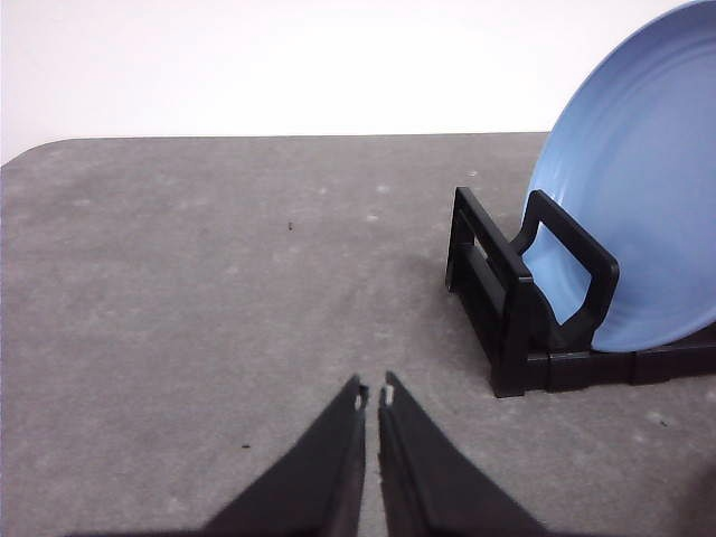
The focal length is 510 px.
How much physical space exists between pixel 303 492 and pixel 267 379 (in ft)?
0.76

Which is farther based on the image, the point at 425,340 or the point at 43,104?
the point at 43,104

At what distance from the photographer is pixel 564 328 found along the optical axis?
0.29m

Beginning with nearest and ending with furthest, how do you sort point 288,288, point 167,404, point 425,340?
point 167,404 < point 425,340 < point 288,288

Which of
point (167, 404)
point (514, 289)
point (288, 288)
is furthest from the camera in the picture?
point (288, 288)

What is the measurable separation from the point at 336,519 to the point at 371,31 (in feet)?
2.20

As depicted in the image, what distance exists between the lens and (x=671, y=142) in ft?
1.00

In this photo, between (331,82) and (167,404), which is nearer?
(167,404)

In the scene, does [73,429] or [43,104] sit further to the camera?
[43,104]

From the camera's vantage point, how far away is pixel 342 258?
0.42 metres

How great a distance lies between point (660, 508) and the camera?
0.23m

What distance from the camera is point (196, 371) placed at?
304mm

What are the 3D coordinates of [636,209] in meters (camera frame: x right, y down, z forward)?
(0.165, -0.036, 0.320)

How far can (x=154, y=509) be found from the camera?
227 millimetres

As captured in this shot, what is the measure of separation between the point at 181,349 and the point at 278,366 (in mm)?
65

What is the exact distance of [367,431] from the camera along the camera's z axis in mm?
107

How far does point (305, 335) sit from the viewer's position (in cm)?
33.3

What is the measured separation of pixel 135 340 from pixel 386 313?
0.16 m

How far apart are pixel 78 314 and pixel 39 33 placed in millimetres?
478

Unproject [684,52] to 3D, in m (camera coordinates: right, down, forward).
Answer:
(0.183, -0.127, 0.299)

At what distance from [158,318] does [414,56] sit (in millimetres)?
492

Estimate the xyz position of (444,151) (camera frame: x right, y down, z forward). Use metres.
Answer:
(0.092, -0.148, 0.650)

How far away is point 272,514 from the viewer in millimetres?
70
